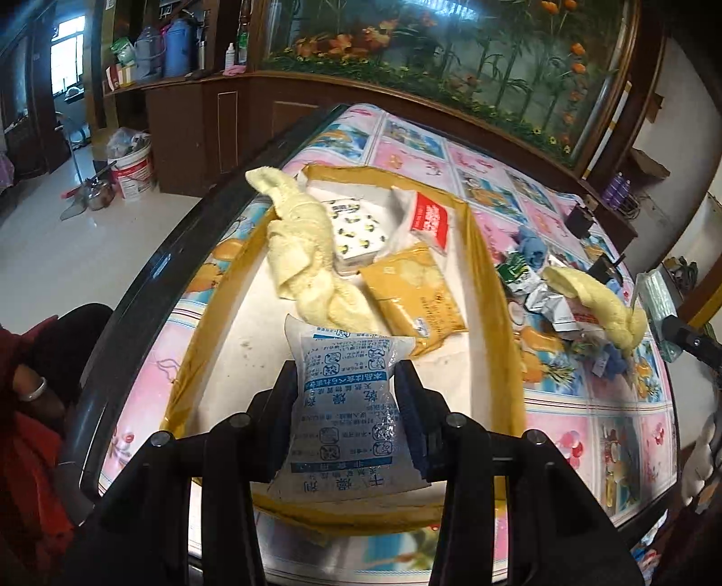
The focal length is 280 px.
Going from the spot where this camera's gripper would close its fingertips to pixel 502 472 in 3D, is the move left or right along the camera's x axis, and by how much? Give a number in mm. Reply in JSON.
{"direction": "right", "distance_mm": 46}

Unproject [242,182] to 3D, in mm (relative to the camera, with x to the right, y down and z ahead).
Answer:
(-123, -134, 292)

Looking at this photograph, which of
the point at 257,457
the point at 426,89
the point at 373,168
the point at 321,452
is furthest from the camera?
the point at 426,89

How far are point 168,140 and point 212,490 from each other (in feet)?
5.56

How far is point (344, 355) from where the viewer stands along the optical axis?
11.3cm

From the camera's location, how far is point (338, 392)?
103mm

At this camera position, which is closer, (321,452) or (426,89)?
(321,452)

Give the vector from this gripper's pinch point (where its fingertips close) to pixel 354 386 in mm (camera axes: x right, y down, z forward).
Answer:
(3, 0, -27)

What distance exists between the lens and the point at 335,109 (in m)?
0.52

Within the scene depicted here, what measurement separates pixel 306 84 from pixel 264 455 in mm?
1409

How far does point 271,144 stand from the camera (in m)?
0.37

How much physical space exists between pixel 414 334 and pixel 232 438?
0.13 m

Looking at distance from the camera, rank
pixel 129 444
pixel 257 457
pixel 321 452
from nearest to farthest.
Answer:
pixel 257 457, pixel 321 452, pixel 129 444

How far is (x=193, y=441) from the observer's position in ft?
0.23

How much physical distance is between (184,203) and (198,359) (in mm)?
1607

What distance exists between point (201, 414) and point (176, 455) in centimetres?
8.7

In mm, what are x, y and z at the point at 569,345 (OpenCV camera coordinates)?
(251, 56, 237)

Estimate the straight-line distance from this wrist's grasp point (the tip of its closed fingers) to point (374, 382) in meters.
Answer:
0.03

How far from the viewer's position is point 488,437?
66 millimetres

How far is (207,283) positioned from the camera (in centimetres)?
19.8

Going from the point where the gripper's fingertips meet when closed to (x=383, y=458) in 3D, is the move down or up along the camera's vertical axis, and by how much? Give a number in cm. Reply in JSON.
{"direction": "down", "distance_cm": 2.3}

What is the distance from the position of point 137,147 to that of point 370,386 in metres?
1.83

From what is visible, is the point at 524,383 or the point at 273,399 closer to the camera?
the point at 273,399

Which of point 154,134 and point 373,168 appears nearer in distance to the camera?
point 373,168

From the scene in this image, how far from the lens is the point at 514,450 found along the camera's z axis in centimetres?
6.2

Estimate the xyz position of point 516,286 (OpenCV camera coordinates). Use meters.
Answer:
(0.176, -0.009, 0.251)

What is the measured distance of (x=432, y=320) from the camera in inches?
7.11
